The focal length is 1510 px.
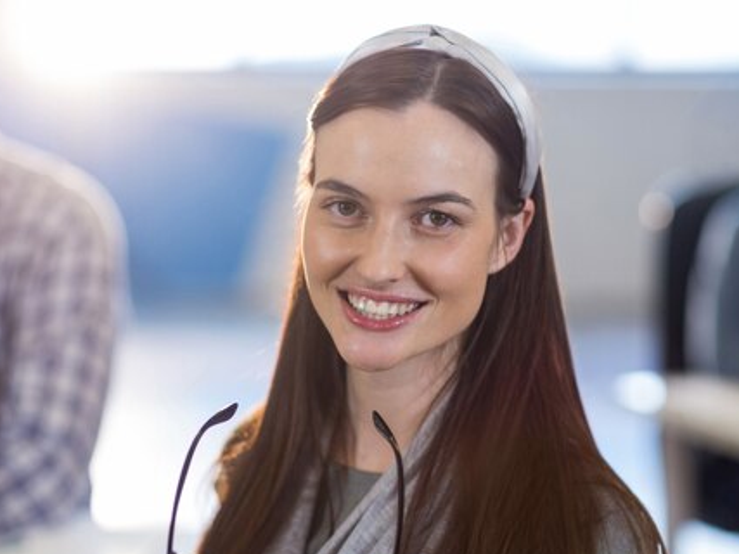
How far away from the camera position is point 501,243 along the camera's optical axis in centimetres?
104

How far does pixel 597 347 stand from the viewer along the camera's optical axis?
26.6 feet

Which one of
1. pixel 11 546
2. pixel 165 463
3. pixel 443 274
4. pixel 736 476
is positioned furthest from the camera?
pixel 165 463

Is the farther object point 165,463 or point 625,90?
point 625,90

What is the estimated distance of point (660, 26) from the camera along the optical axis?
31.0 feet

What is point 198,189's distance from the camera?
376 inches

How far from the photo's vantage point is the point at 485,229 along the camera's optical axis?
102 cm

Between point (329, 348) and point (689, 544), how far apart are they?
3561 mm

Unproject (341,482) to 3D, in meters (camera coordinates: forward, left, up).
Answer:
(1.12, 0.02, -0.15)

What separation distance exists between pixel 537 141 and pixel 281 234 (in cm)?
852

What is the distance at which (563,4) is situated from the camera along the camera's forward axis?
368 inches

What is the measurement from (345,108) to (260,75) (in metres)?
8.52

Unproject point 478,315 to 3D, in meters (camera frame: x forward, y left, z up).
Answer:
(1.07, -0.08, -0.03)

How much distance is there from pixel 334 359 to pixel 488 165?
0.73 ft

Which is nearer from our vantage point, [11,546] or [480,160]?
[480,160]

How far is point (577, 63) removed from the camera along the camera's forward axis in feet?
31.2

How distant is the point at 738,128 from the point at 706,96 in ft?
0.92

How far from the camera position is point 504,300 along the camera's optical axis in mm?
1067

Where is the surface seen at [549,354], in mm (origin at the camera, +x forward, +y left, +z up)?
(1077, -127, -54)

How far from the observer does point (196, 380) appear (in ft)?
22.6

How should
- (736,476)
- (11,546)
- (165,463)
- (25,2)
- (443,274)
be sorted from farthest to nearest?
1. (25,2)
2. (165,463)
3. (736,476)
4. (11,546)
5. (443,274)

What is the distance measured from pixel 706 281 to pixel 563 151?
19.3ft

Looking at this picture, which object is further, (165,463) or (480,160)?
(165,463)
